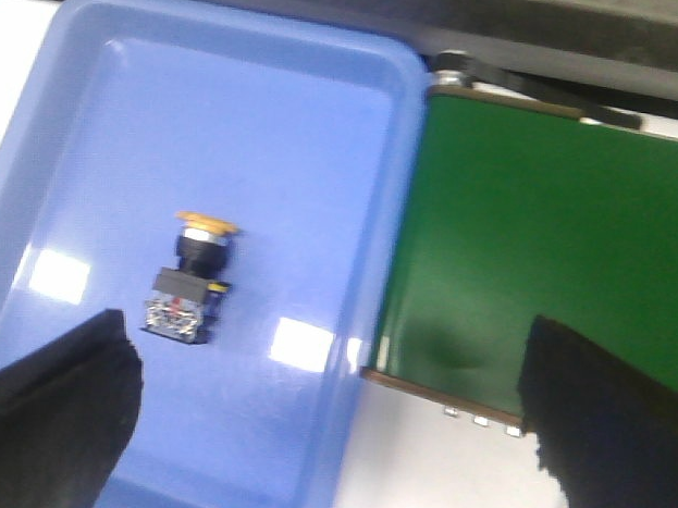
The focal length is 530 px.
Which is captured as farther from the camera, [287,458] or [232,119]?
[232,119]

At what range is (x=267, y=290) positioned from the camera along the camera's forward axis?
341 millimetres

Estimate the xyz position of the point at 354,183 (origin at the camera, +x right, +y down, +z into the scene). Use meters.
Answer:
(0.010, -0.047, 0.349)

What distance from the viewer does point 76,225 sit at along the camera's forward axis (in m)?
0.361

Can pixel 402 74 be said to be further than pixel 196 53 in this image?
No

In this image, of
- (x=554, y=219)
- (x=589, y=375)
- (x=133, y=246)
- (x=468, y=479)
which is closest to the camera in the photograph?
(x=589, y=375)

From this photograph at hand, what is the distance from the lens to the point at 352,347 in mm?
301

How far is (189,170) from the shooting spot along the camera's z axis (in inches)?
14.29

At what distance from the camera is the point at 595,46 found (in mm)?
276

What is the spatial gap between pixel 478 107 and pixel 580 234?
0.273 ft

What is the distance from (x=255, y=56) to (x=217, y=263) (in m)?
0.150

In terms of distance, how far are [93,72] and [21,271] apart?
0.484ft

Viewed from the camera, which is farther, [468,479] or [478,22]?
[468,479]

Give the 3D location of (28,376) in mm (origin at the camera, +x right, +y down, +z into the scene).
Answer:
(-40, 16, 70)

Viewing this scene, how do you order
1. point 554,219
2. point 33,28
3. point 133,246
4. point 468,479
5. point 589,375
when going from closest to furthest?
point 589,375
point 554,219
point 468,479
point 133,246
point 33,28

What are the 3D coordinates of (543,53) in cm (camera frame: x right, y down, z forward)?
(11.2, -11.0, 29.1)

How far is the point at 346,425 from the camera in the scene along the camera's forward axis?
0.298m

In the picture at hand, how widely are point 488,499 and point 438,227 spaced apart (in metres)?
0.158

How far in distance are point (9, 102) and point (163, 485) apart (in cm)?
28.4

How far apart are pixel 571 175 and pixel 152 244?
257 mm

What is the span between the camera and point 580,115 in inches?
10.88

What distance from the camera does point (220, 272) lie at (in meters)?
0.346

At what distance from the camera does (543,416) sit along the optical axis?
9.4 centimetres
